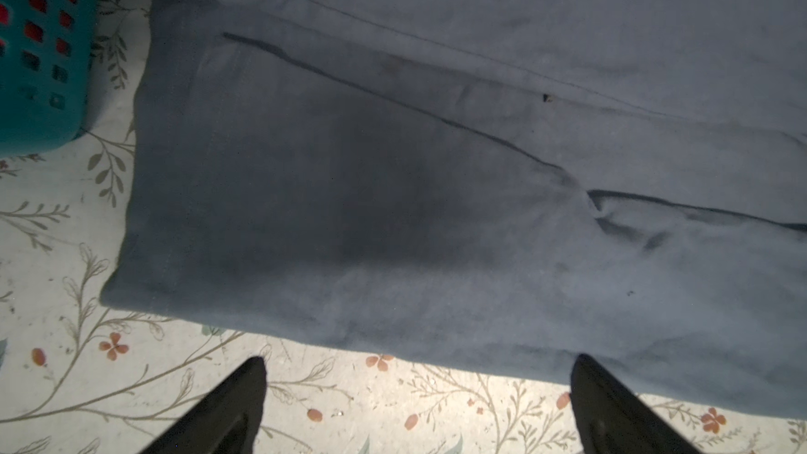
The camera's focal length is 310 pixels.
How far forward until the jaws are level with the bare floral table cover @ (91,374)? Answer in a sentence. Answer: The fingertips would come level with the bare floral table cover after a forward move of 39 mm.
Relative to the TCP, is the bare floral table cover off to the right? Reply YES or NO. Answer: NO
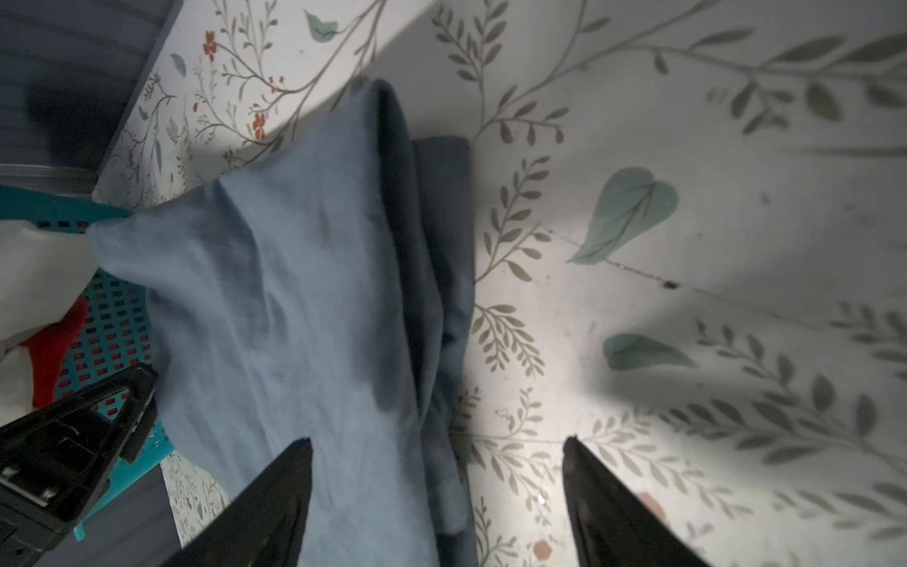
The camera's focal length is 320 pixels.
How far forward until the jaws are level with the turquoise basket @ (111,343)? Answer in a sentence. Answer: The fingertips would come level with the turquoise basket after a forward move of 220 mm.
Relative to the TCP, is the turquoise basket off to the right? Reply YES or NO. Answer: NO
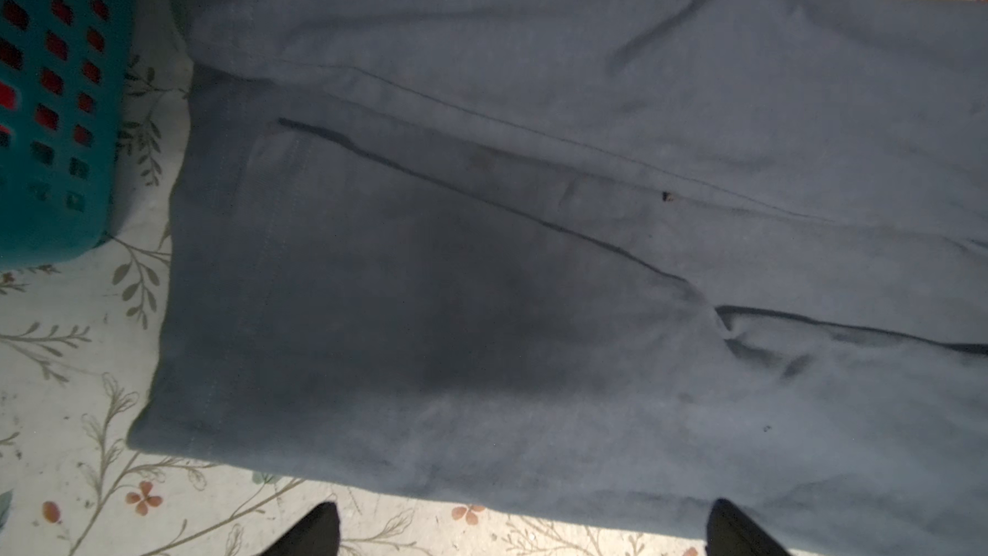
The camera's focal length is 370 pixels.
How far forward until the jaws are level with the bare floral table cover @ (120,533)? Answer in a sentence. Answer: The fingertips would come level with the bare floral table cover after a forward move of 36 mm.
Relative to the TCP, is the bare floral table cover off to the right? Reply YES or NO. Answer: NO
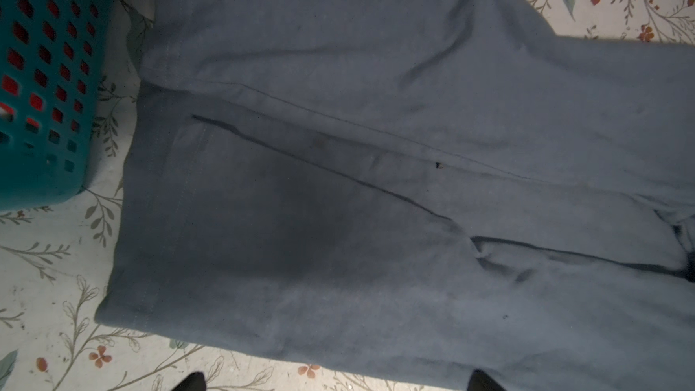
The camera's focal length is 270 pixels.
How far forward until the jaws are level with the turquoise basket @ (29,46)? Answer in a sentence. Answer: The fingertips would come level with the turquoise basket after a forward move of 76 mm.
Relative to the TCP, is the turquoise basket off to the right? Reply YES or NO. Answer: NO
